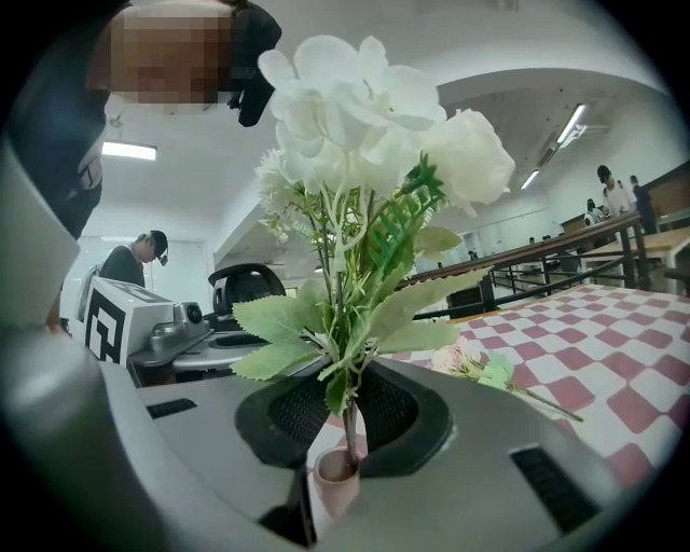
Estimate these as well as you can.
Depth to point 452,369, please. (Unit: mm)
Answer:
258
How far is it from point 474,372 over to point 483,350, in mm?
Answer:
183
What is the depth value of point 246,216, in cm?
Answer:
176.8
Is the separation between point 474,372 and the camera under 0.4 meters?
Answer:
yes
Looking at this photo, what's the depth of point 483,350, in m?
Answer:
0.331
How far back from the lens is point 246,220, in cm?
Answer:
183.9
